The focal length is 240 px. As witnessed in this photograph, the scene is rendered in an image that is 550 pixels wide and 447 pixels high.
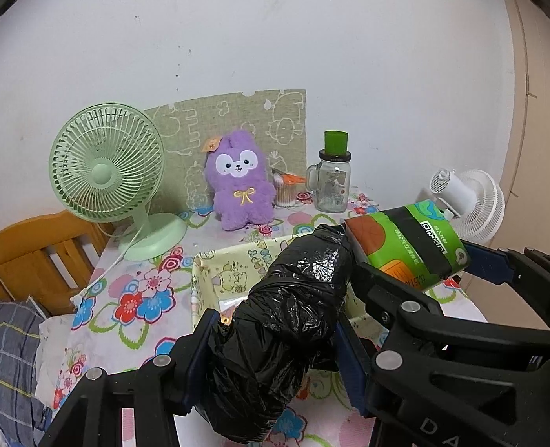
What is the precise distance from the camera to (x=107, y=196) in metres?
0.33

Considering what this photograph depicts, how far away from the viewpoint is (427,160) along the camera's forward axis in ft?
2.34

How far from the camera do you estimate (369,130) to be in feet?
2.04

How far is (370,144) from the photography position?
646 mm

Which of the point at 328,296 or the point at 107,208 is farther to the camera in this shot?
the point at 107,208

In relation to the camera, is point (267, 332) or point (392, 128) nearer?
point (267, 332)

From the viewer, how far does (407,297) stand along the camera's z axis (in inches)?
3.18

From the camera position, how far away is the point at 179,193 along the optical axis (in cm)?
59.3

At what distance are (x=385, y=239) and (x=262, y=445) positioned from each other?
0.24m

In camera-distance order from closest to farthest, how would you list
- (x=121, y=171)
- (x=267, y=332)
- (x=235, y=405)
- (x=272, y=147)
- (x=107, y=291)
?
1. (x=235, y=405)
2. (x=267, y=332)
3. (x=121, y=171)
4. (x=107, y=291)
5. (x=272, y=147)

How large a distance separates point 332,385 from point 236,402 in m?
0.22

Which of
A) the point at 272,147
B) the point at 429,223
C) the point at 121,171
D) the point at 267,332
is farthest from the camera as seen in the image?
the point at 272,147

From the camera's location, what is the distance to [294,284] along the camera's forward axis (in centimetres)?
10.3

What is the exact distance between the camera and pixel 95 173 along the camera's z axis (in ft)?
0.97

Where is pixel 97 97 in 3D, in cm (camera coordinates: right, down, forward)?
(-42.0, -32.2, 40.4)

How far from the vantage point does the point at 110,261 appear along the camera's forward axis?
1.471 feet

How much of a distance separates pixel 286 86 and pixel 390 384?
606 millimetres

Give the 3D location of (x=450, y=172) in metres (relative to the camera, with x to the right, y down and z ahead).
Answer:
(0.525, -0.170, 0.578)

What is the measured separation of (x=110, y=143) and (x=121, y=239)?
0.909 ft

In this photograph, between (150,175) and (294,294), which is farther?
(150,175)

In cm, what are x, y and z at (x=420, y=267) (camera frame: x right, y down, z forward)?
(7.4, 2.0, 10.5)

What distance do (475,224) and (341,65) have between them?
60.1 cm

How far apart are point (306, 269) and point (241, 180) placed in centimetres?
41.1
